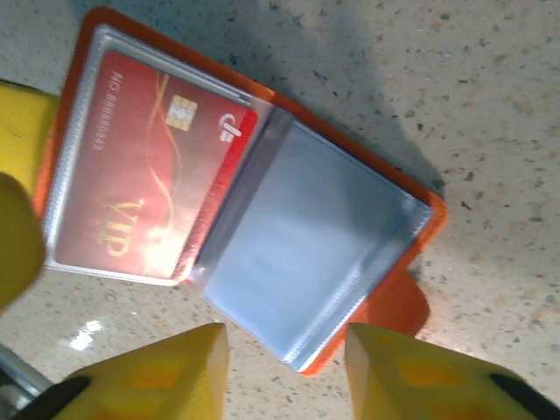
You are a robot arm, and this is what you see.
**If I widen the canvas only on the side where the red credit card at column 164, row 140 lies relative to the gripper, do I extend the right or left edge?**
left

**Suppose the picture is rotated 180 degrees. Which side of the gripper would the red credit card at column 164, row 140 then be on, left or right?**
right

